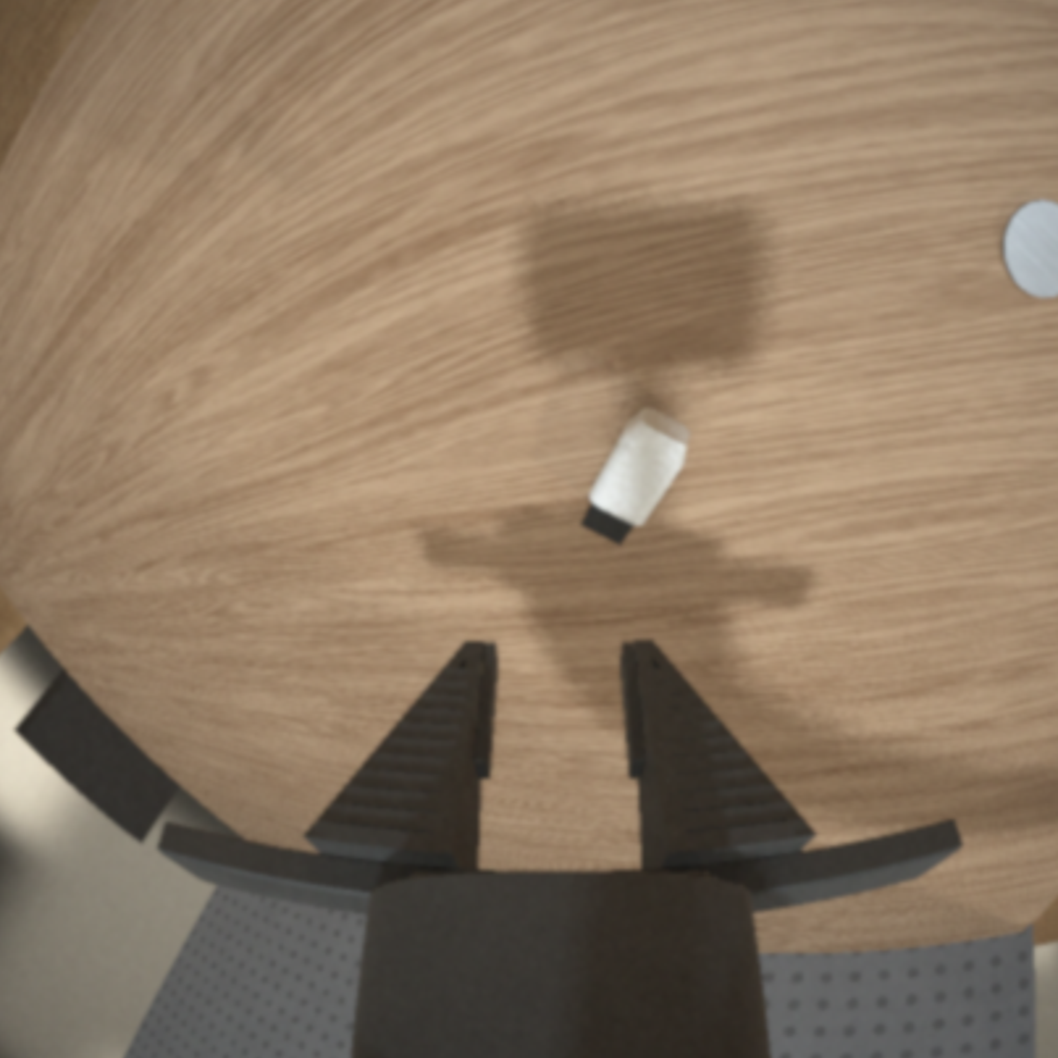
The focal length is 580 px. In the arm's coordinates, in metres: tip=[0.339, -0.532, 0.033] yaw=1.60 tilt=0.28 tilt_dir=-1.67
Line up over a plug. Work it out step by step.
Plug: pixel (636, 473)
Going straight down, the gripper lands at: (618, 486)
Gap right in the picture ~ 0.004 m
Gap up in the picture ~ 0.005 m
Picture right, in the arm's axes = (cos(yaw), sin(yaw)) = (cos(1.60), sin(1.60)) = (-0.029, 1.000)
Picture up, in the arm's axes = (-sin(yaw), cos(yaw)) = (-1.000, -0.029)
Move = gap right * picture right + gap up * picture up = 0.004 * (-0.029, 1.000) + 0.005 * (-1.000, -0.029) = (-0.005, 0.004) m
New position = tip + move = (0.339, -0.532) + (-0.005, 0.004) = (0.334, -0.528) m
Length of the move = sqrt((-0.005)**2 + 0.004**2) = 0.006 m
Lined up already (within 0.02 m)? 0.006 < 0.02, so yes
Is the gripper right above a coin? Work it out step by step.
Coin: pixel (1043, 248)
Going straight down, the gripper lands at: (618, 486)
Gap right in the picture ~ 0.104 m
Gap up in the picture ~ 0.085 m
Picture right, in the arm's axes = (cos(yaw), sin(yaw)) = (cos(1.60), sin(1.60)) = (-0.029, 1.000)
Picture up, in the arm's axes = (-sin(yaw), cos(yaw)) = (-1.000, -0.029)
Move = gap right * picture right + gap up * picture up = 0.104 * (-0.029, 1.000) + 0.085 * (-1.000, -0.029) = (-0.088, 0.102) m
New position = tip + move = (0.339, -0.532) + (-0.088, 0.102) = (0.251, -0.430) m
Length of the move = sqrt((-0.088)**2 + 0.102**2) = 0.135 m
Lined up (within 0.02 m)? 0.135 >= 0.02, so no
